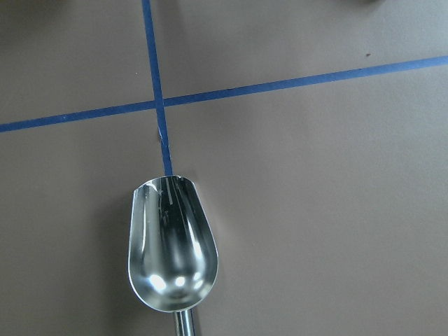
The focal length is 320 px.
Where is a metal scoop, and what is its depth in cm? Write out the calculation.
Pixel: (173, 253)
Edge pixels: (172, 176), (172, 311)
Apparent span = 311 − 176 = 135 px
Actual span ≈ 14.7 cm
Distance = focal length × actual span / apparent span = 320 × 14.7 / 135 = 34.8 cm
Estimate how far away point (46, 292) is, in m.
0.390
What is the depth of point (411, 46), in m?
0.388
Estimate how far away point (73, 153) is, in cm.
39.6
